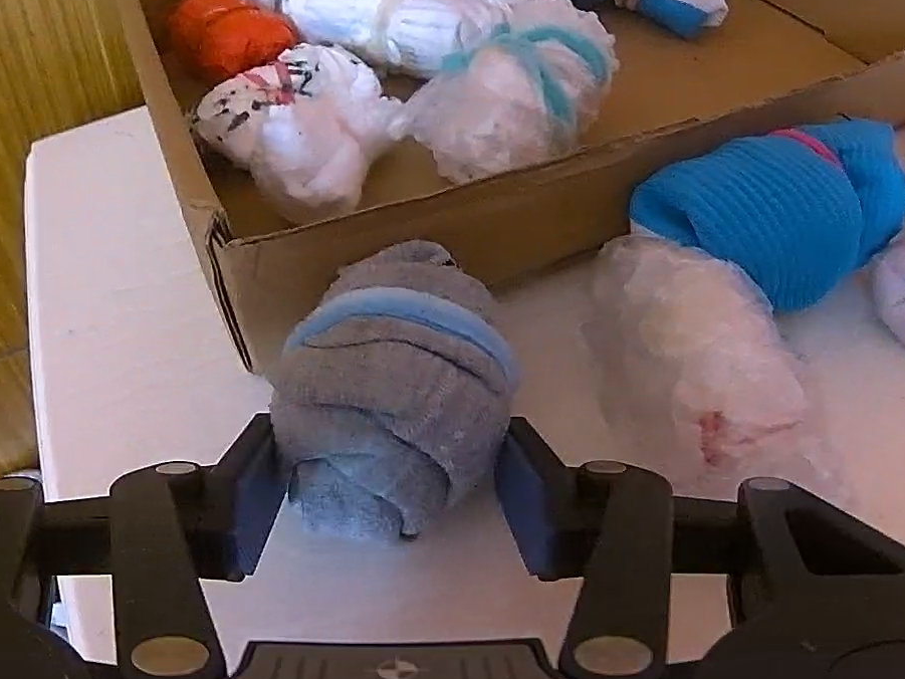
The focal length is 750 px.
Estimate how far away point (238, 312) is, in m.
0.17
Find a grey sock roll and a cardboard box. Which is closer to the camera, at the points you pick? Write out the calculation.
Grey sock roll: pixel (389, 410), depth ≈ 11.9 cm
Cardboard box: pixel (825, 34), depth ≈ 32.0 cm
Comparison: 11.9 < 32.0
Closer: grey sock roll
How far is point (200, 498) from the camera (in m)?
0.10
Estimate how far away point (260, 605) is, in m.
0.14
